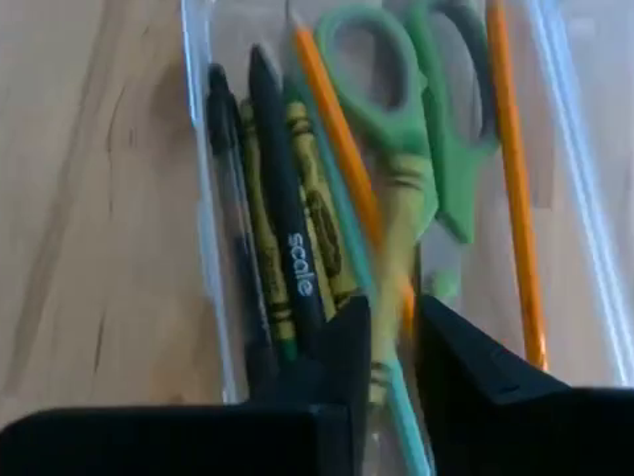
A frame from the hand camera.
the green-handled scissors near (414, 131) alignment move from the gripper's centerline: 0.014 metres right, then 0.038 metres up
TCP delta to the dark pen near (281, 184): 0.031 metres left, then 0.025 metres up, then 0.040 metres forward
claw alignment to the orange pencil near (519, 225): 0.054 metres right, then 0.005 metres up
forward reach from fingertips to the green-handled scissors near (414, 131): 0.065 metres
